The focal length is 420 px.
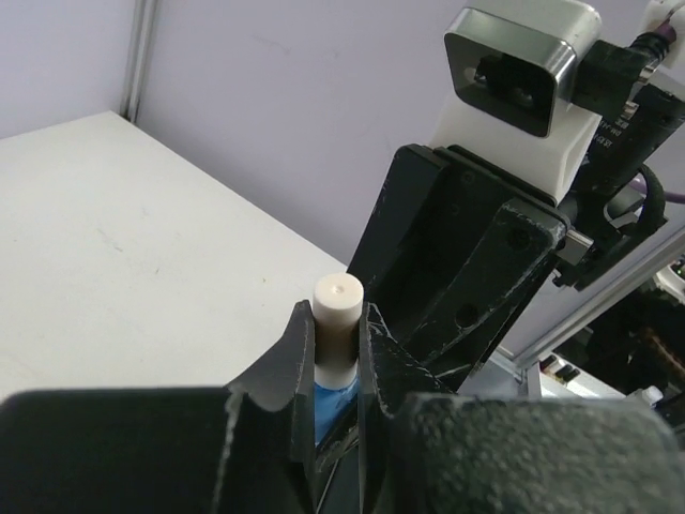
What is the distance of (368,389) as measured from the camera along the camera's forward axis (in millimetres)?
80

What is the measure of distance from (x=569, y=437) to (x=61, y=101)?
950 millimetres

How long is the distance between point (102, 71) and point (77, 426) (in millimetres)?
964

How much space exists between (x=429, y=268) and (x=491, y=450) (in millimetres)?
161

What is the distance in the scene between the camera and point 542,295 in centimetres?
80.9

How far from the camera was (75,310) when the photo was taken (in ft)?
1.81

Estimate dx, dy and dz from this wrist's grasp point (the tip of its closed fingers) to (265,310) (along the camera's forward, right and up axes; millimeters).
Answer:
(549, -129, -60)

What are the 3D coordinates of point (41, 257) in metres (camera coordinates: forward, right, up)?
(0.577, -0.421, 0.008)

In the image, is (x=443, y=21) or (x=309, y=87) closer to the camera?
(x=443, y=21)

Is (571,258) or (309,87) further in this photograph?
(309,87)

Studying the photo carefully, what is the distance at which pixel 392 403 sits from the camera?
0.07 m

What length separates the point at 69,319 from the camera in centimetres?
53.7

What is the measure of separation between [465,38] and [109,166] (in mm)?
787

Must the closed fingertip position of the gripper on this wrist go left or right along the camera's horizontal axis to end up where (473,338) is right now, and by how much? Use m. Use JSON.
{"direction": "right", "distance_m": 0.056}

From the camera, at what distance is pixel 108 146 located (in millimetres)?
796

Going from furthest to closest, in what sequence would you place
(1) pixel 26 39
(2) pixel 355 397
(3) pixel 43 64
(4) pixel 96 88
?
(4) pixel 96 88 → (3) pixel 43 64 → (1) pixel 26 39 → (2) pixel 355 397

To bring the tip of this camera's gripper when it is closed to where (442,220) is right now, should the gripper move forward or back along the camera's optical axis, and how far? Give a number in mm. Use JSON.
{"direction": "forward", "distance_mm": 30}

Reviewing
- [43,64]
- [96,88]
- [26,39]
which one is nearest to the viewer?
[26,39]

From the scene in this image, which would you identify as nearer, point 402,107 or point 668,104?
point 668,104

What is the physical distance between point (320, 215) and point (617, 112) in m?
0.78

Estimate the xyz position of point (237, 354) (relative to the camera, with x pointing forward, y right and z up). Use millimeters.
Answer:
(615, -157, -134)

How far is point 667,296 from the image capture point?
1.71 meters

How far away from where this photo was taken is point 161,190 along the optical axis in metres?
0.78

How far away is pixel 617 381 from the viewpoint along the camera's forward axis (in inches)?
73.76

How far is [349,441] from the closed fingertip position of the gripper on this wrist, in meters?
0.05

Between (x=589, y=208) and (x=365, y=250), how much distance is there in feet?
0.42

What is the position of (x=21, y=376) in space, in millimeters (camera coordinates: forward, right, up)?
(470, -365, -127)
